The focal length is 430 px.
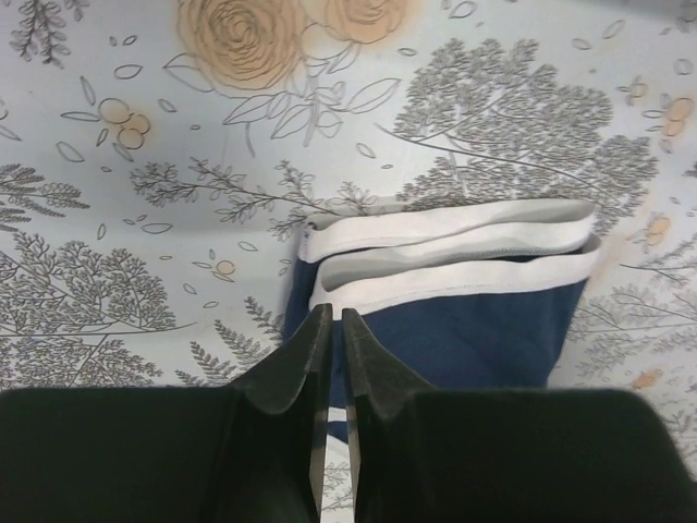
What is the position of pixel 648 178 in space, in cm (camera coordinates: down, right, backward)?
(-4.0, 14.2, -19.4)

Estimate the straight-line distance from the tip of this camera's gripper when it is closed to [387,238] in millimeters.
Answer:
50

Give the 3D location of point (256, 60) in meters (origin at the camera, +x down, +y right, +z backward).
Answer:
(-0.068, -0.028, -0.141)

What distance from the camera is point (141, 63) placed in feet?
0.446

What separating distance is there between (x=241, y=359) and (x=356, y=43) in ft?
0.498

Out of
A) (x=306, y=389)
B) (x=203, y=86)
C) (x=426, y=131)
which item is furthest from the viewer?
(x=426, y=131)

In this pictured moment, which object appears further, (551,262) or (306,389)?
(551,262)

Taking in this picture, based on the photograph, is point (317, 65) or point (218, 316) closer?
point (317, 65)

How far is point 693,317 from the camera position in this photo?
25.7 centimetres

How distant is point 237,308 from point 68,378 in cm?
9.1

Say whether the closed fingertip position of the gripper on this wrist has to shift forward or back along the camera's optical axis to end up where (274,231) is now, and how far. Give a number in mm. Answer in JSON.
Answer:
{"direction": "forward", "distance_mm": 28}

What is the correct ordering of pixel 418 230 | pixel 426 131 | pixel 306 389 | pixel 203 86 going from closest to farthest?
pixel 306 389
pixel 203 86
pixel 426 131
pixel 418 230

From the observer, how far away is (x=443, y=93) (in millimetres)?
157

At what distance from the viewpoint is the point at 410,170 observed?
0.565ft

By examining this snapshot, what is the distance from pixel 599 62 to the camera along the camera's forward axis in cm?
16.0

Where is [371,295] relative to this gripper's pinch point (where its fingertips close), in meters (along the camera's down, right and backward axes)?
(-0.004, 0.016, -0.043)

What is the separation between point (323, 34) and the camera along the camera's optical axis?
140 millimetres

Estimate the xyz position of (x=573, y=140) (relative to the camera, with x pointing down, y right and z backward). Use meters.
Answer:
(-0.052, 0.097, -0.176)

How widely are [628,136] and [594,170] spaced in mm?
18

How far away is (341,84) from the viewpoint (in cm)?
15.0

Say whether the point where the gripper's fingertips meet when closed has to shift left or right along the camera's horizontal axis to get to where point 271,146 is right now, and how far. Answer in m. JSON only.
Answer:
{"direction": "left", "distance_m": 0.024}

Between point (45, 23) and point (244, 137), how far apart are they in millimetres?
66

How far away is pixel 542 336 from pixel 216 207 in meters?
0.181

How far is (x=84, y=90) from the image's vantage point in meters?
0.138

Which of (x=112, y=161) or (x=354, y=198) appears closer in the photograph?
(x=112, y=161)

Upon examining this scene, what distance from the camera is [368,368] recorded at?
0.091 metres
